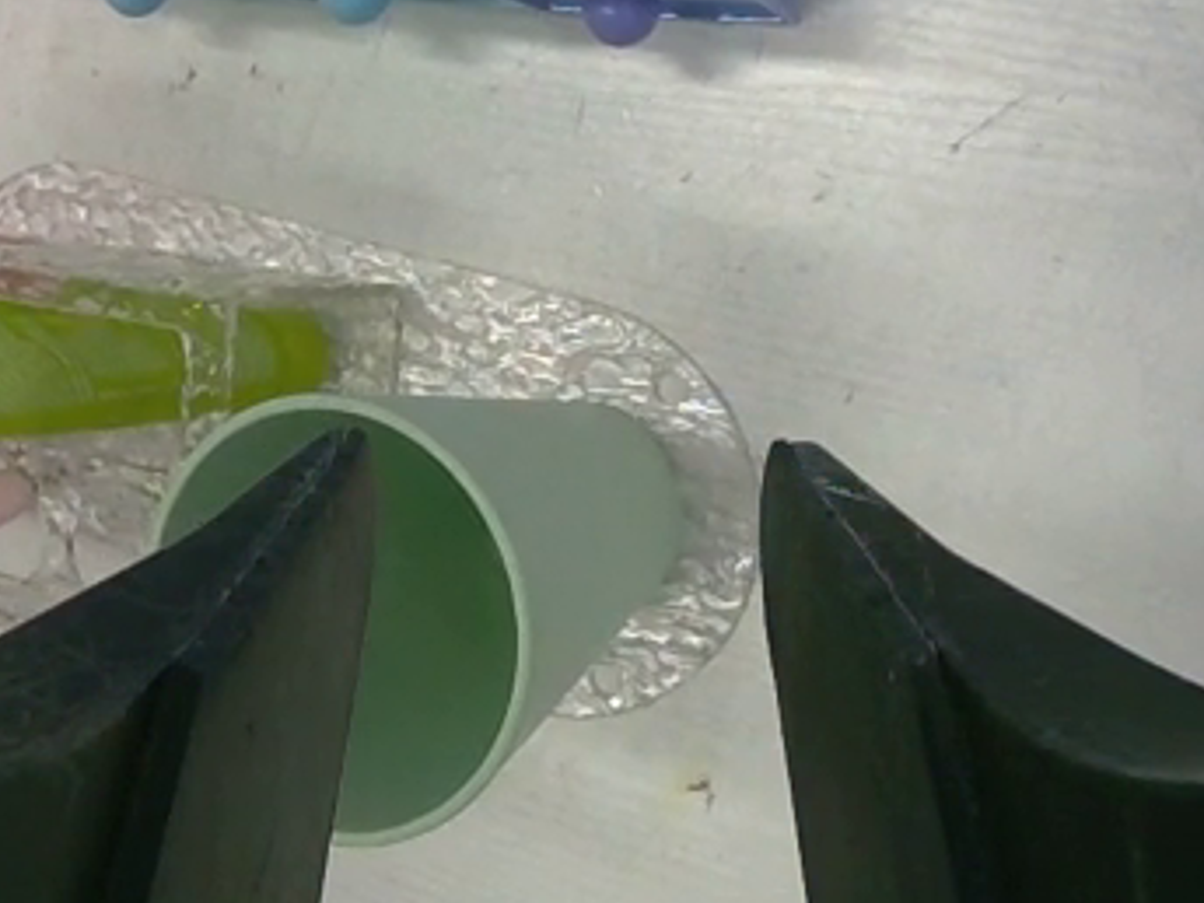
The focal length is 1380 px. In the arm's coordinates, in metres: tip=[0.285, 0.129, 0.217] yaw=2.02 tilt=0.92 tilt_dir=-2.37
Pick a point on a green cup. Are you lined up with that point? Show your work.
Green cup: pixel (530, 512)
Going straight down, the gripper lands at: (902, 362)
Error right in the image ≈ -0.049 m
Error up in the image ≈ -0.024 m
Image right, in the arm's axes = (cos(yaw), sin(yaw)) = (cos(2.02), sin(2.02)) = (-0.434, 0.901)
Image up, in the arm's axes = (-sin(yaw), cos(yaw)) = (-0.901, -0.434)
Move = error right × image right + error up × image up = -0.049 × (-0.434, 0.901) + (-0.024) × (-0.901, -0.434) = (0.043, -0.034) m
Goal = tip + move = (0.285, 0.129) + (0.043, -0.034) = (0.328, 0.095) m
Distance to move = √(0.043² + (-0.034)²) = 0.055 m
Lined up (within 0.02 m)? 0.055 ≥ 0.02, so no
